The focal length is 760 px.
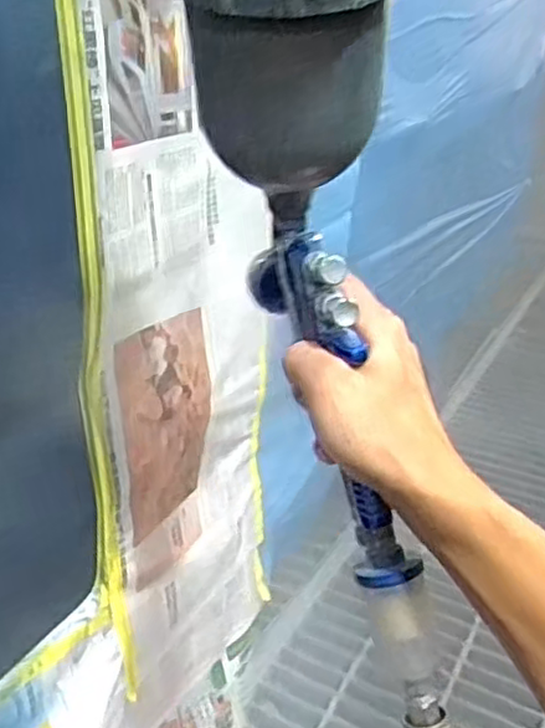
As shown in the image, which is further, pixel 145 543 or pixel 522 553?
pixel 145 543

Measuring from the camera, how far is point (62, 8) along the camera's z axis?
48.2 cm

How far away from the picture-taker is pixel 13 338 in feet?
1.860

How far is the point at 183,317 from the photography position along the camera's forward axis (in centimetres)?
68.5

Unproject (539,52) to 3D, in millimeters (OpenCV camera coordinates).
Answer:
(620, -723, 1756)

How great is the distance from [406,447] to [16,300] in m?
0.338

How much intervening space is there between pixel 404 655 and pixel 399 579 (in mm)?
43

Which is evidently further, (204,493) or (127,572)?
(204,493)

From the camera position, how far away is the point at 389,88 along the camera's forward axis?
135.4cm

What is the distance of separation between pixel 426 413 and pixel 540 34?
5.613 ft

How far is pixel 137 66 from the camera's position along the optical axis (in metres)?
0.557

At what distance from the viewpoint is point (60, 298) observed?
56.1 centimetres

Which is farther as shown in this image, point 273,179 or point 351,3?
point 273,179

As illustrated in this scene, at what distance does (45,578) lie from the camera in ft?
1.989

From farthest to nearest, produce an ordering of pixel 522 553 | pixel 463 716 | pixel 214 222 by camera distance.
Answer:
pixel 463 716 → pixel 214 222 → pixel 522 553

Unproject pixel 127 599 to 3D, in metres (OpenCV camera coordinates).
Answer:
(-0.137, 0.222, 0.718)

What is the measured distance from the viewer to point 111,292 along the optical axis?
1.941 ft

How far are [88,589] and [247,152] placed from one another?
1.505 ft

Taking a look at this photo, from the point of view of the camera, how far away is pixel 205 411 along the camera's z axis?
72.8cm

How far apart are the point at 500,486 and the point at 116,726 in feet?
3.162

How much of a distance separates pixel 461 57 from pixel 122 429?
40.29 inches

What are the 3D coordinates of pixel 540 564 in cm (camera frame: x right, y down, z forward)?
(11.9, 8.9, 34.1)

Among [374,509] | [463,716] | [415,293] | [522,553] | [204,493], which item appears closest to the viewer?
[522,553]
